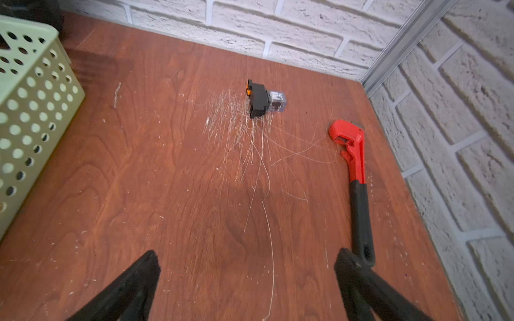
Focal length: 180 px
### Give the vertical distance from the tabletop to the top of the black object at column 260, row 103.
17 mm

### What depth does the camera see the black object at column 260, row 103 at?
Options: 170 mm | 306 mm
306 mm

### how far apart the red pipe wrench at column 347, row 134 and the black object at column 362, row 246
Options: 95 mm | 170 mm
170 mm

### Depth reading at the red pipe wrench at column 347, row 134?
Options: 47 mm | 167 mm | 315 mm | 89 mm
315 mm

